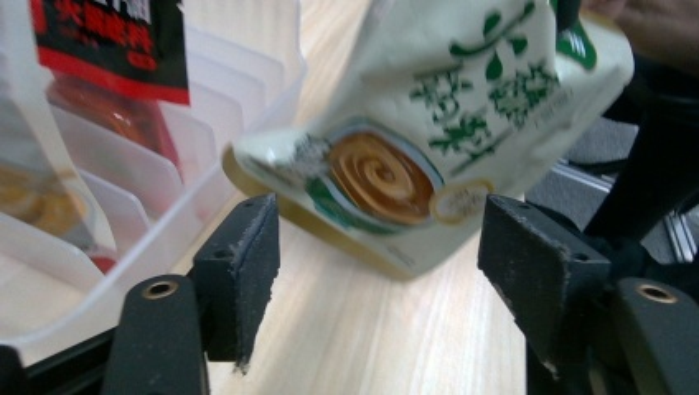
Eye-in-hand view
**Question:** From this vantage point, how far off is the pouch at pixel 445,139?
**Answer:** about 147 mm

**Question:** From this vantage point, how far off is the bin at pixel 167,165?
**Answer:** about 157 mm

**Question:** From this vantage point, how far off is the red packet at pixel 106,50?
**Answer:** about 145 mm

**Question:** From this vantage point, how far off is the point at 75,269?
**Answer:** about 142 mm

